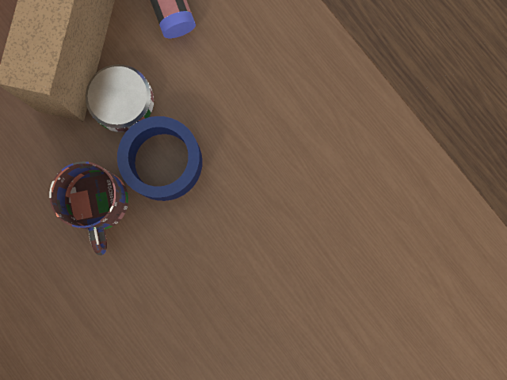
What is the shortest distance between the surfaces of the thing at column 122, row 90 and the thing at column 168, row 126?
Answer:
0.5 cm
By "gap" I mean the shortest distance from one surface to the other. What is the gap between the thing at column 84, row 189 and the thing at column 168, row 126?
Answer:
0.8 cm
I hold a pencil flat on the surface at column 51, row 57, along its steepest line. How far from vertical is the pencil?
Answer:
90°
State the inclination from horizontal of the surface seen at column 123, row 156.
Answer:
0°
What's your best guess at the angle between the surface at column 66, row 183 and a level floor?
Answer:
90°
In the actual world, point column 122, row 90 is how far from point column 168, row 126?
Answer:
8.0 cm
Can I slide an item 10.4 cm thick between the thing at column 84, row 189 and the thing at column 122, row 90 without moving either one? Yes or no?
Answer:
No
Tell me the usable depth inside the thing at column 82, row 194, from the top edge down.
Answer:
7.6 cm
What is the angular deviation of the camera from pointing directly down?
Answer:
6°
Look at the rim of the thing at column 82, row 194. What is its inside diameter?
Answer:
7.6 cm
